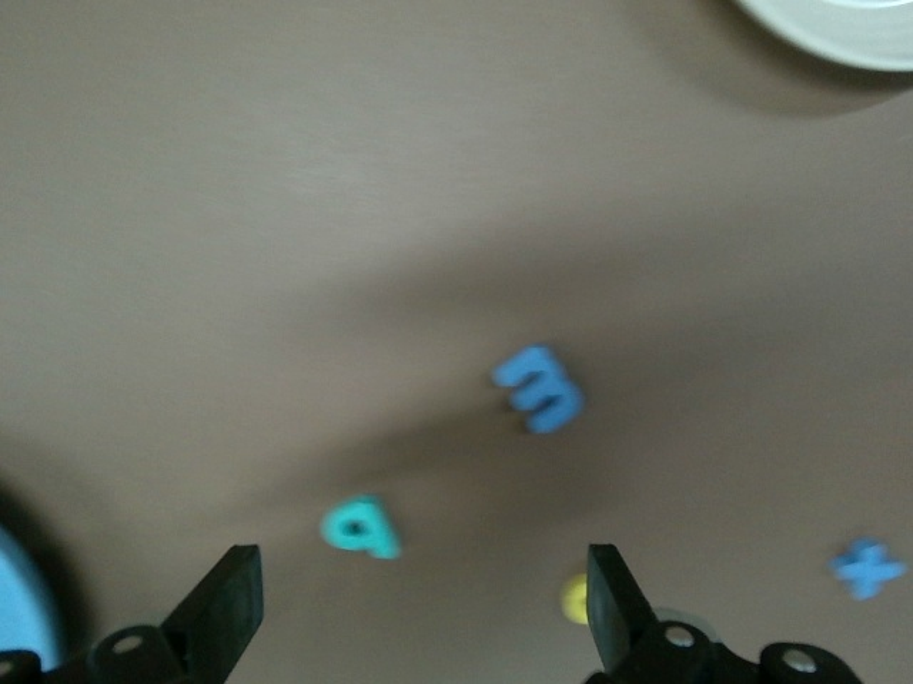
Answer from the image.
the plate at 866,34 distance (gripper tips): 25.5 cm
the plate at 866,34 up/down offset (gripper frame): up by 18.0 cm
